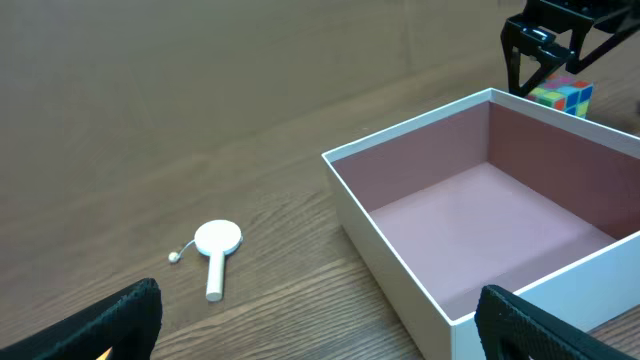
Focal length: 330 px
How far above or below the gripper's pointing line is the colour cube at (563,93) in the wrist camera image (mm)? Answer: 3 millimetres up
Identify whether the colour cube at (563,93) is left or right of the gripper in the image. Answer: right
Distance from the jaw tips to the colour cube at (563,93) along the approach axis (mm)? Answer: 289 millimetres
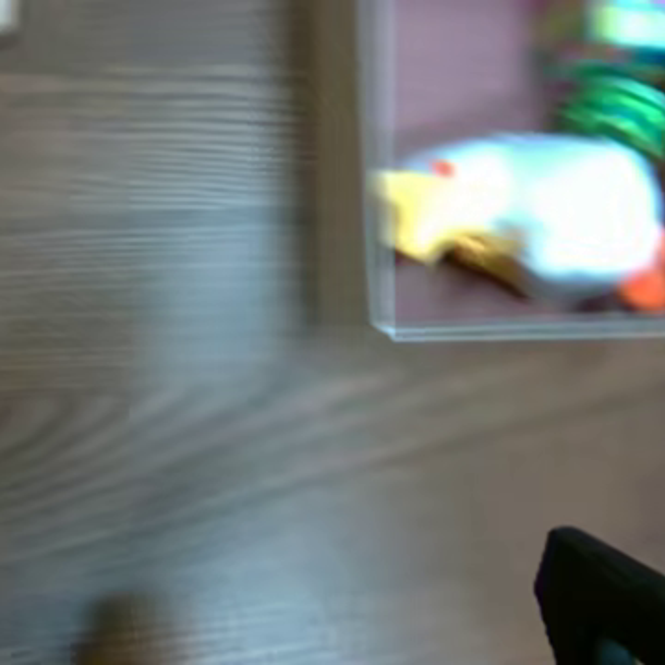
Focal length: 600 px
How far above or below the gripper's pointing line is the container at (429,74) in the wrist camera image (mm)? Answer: 56 millimetres up
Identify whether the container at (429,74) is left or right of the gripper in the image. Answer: right
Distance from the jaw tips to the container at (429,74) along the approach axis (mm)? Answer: 290 millimetres
